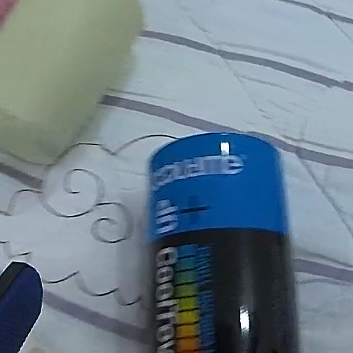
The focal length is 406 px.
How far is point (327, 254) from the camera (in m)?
0.20
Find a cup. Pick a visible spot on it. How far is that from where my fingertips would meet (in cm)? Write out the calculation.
Where the fingertips would meet: pixel (206, 254), depth ≈ 13.1 cm
Cup: pixel (222, 275), depth ≈ 14.0 cm
Forward = object depth - fingertip depth = 14.0 - 13.1 = 0.9 cm
Right of the fingertips ≈ 0.6 cm
Down from the fingertips ≈ 1.0 cm
Straight-line distance = √(forward² + right² + down²) = √(0.9² + 0.6² + 1.0²) = 1.5 cm
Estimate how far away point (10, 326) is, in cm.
8.8
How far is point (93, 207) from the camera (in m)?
0.21
